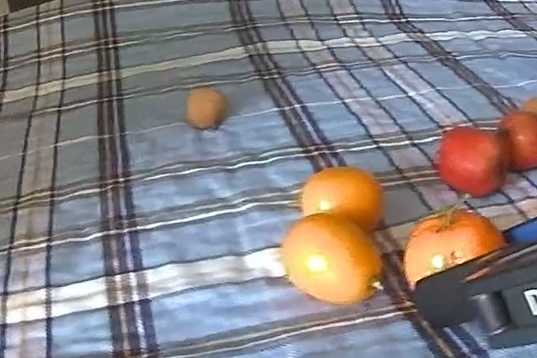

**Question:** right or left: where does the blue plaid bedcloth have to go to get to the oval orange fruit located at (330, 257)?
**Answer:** Right

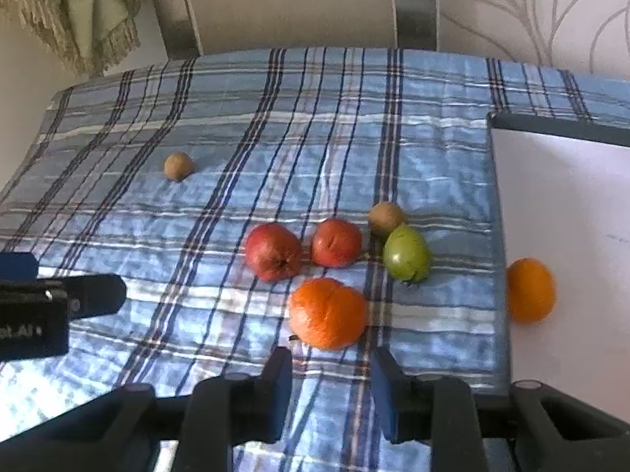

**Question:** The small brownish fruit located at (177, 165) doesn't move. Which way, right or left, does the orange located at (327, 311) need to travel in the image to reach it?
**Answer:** Left

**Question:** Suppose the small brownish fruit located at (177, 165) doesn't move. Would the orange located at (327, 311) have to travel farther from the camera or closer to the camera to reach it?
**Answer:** Farther

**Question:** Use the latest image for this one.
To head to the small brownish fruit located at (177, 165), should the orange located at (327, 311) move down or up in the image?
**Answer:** Up

